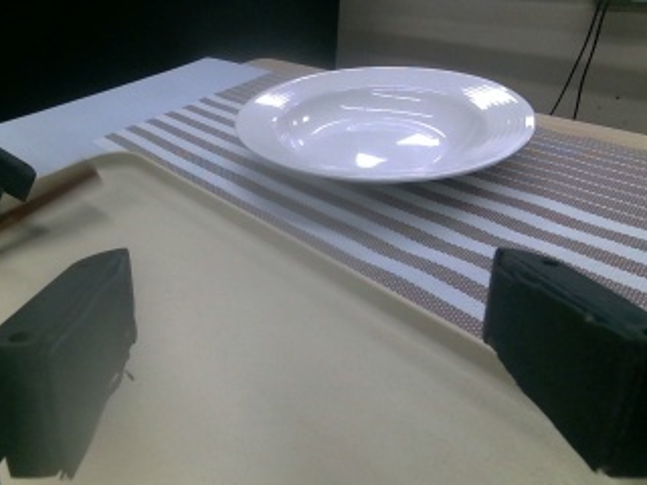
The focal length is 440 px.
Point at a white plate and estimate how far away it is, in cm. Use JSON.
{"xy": [371, 124], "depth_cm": 37.2}
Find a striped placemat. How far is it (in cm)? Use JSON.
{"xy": [587, 201], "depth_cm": 27.2}
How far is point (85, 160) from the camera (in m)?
0.350
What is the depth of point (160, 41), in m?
0.896
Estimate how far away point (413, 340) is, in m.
0.193
